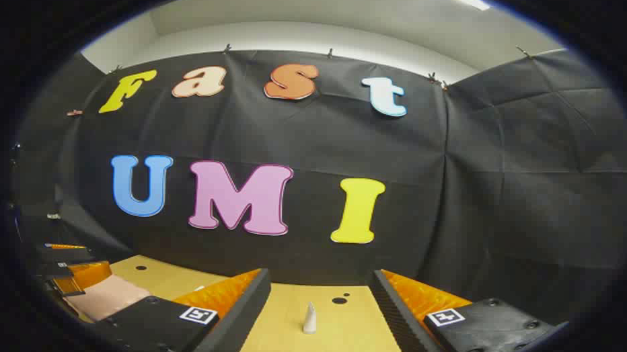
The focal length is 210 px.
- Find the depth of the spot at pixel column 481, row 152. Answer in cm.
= 62.7
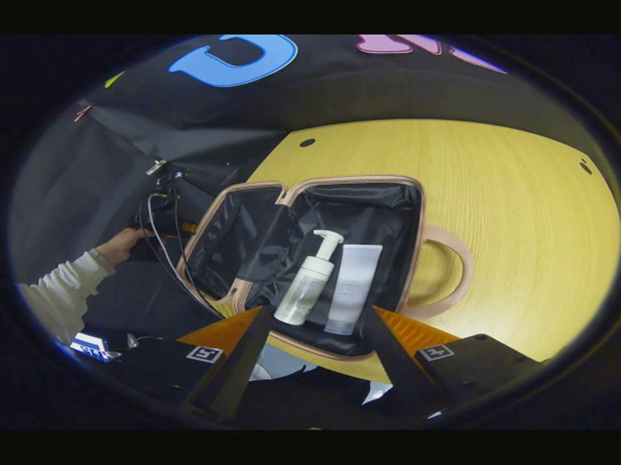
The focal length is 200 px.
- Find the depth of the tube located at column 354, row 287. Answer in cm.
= 26.1
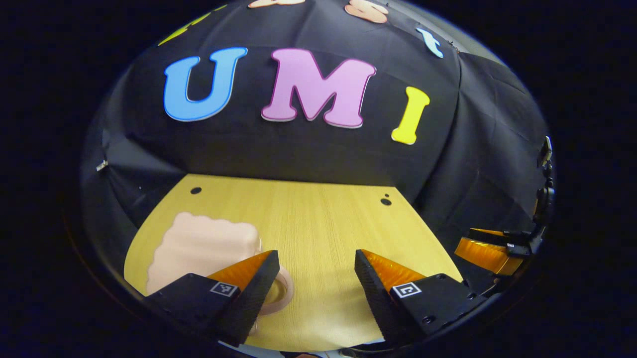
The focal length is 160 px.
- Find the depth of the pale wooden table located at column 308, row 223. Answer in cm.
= 52.3
